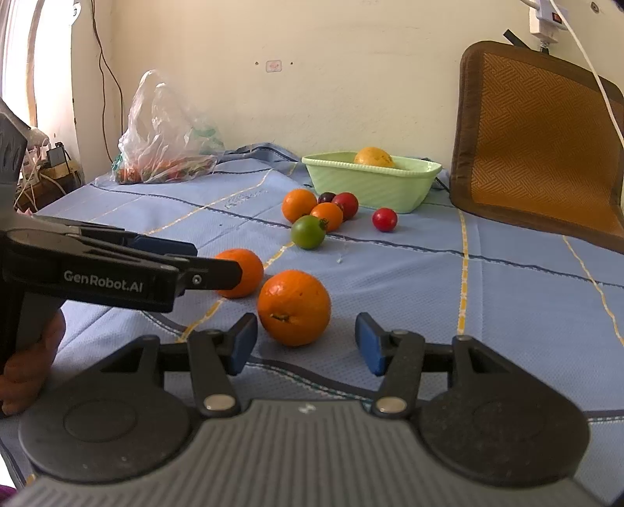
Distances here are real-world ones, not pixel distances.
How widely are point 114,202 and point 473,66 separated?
637mm

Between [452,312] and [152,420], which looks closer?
[152,420]

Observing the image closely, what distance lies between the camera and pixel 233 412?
54mm

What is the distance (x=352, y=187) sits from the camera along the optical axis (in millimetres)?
349

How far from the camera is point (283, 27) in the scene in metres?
0.44

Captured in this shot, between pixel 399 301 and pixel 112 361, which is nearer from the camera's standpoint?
pixel 112 361

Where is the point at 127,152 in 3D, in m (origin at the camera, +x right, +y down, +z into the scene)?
(-0.369, -0.207, 0.506)

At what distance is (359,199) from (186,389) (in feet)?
0.97

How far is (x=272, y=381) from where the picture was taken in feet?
0.46

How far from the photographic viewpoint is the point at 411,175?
0.983ft

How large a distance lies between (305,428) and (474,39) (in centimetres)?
55.7

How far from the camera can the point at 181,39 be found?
51.9cm

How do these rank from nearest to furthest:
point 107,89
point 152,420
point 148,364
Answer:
point 152,420, point 148,364, point 107,89

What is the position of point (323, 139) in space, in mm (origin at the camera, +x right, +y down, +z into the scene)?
(39, -214, 532)

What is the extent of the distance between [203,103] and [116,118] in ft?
1.22

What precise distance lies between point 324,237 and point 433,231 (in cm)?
12.8

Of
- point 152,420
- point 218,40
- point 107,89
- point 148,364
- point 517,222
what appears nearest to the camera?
point 152,420

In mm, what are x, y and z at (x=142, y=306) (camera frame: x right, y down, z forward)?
(-71, 24, 113)

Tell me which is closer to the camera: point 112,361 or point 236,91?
point 112,361

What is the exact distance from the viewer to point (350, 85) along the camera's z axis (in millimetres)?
460

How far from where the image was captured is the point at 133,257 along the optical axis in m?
0.12

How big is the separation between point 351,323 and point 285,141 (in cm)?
47.7

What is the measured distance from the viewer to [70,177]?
0.62 meters
